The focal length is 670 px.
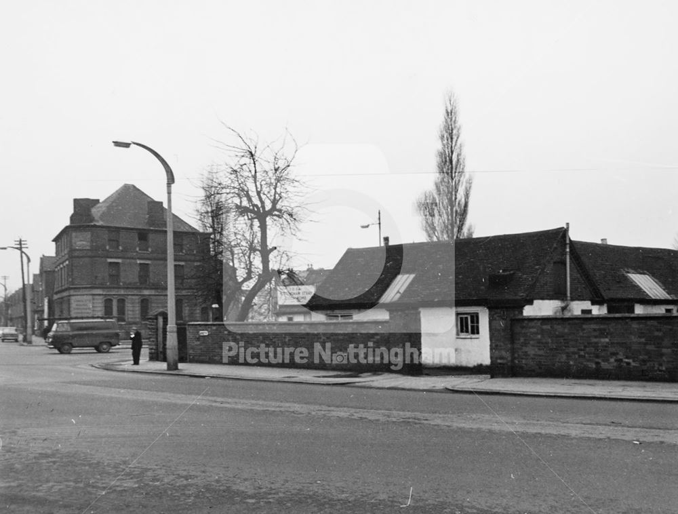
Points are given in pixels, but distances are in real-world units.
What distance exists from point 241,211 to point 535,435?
2728cm

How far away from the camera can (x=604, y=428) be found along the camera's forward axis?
9.98 m

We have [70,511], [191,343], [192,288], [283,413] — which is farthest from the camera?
[192,288]

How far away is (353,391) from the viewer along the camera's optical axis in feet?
53.9

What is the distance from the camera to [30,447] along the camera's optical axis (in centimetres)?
875

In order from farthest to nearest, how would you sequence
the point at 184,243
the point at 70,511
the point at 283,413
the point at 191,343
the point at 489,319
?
1. the point at 184,243
2. the point at 191,343
3. the point at 489,319
4. the point at 283,413
5. the point at 70,511

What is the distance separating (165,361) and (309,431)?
2006 cm

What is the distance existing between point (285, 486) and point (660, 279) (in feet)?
105

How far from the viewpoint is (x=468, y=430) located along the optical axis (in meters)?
9.74

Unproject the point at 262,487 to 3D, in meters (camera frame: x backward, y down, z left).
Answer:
(-6.51, 2.25, 0.75)

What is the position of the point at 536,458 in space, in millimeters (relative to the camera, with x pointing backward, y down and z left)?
(-7754, 2339, -2300)

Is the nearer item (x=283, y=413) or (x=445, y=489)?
(x=445, y=489)

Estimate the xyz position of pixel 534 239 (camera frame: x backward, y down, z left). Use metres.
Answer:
(-28.22, -0.73, -8.28)

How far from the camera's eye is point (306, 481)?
676cm

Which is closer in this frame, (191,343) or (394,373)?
(394,373)

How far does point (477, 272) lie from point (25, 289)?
5135cm

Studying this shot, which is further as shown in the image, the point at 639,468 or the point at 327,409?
the point at 327,409

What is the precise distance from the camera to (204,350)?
26.8 meters

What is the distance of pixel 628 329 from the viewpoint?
692 inches

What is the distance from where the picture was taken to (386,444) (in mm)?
8641

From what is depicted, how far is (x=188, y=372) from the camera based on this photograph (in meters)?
22.3

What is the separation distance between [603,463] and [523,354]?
12.5 meters

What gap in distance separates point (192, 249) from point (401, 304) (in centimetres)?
4803
